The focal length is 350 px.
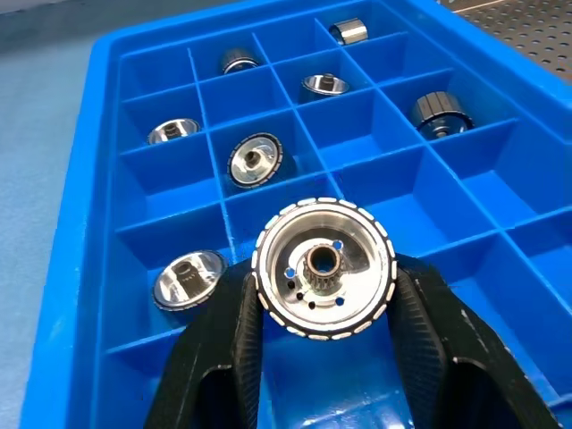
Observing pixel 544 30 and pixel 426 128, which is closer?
pixel 426 128

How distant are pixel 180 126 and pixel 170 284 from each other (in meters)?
0.113

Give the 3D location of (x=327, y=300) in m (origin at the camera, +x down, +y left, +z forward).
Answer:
(0.022, -0.011, 0.093)

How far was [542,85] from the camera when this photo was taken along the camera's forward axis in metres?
0.164

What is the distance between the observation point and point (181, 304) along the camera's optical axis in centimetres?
14.7

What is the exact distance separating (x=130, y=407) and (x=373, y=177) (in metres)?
0.146

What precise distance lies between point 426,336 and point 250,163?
146 mm

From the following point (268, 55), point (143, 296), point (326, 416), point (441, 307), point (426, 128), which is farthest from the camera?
point (268, 55)

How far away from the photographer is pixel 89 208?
0.142 m

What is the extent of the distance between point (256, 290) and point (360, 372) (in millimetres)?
74

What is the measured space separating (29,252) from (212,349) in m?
0.224

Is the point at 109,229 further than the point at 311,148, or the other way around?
the point at 311,148

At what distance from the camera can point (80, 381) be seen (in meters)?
0.102

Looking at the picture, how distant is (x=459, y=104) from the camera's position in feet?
0.705

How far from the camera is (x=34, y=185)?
269mm

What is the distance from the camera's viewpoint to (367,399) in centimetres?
13.6

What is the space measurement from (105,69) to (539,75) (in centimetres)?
24.4

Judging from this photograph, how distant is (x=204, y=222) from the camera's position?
0.173 metres

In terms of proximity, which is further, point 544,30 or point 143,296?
point 544,30

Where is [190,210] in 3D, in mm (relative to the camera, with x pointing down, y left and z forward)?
(-4, 45, 166)

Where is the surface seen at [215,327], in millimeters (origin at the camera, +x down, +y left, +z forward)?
(22, 14, 71)

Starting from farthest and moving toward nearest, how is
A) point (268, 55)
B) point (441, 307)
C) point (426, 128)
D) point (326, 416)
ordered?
1. point (268, 55)
2. point (426, 128)
3. point (326, 416)
4. point (441, 307)

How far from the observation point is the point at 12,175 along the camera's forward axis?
0.916 ft
